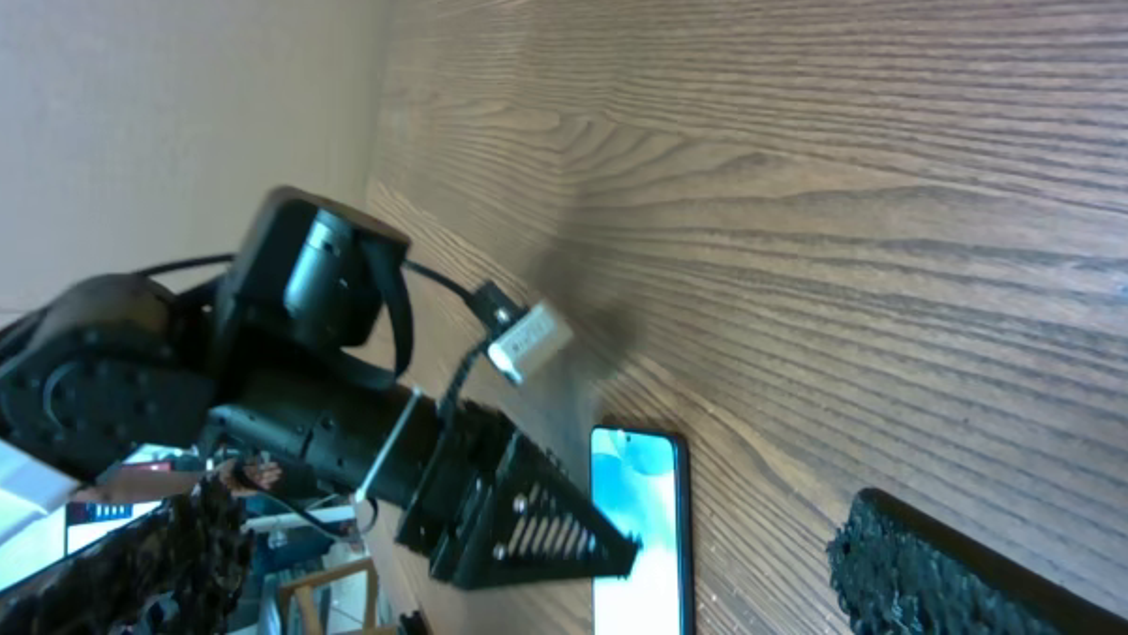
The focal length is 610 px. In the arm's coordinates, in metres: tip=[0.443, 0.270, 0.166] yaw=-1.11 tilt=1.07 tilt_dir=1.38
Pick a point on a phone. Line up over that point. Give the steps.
Phone: pixel (639, 457)
Spot straight below the gripper: (994, 448)
Error right in the image ≈ -0.163 m
Error up in the image ≈ -0.021 m
Image right, in the arm's axes = (cos(yaw), sin(yaw)) = (cos(-1.11), sin(-1.11)) = (0.445, -0.896)
Image up, in the arm's axes = (-sin(yaw), cos(yaw)) = (0.896, 0.445)
Move = error right · image right + error up · image up = -0.163 · (0.445, -0.896) + (-0.021) · (0.896, 0.445) = (-0.091, 0.137) m
Goal = tip + move = (0.443, 0.270) + (-0.091, 0.137) = (0.352, 0.407) m
Length of the move = √((-0.091)² + 0.137²) = 0.164 m
Lined up before moving (within 0.02 m)? 0.164 ≥ 0.02, so no
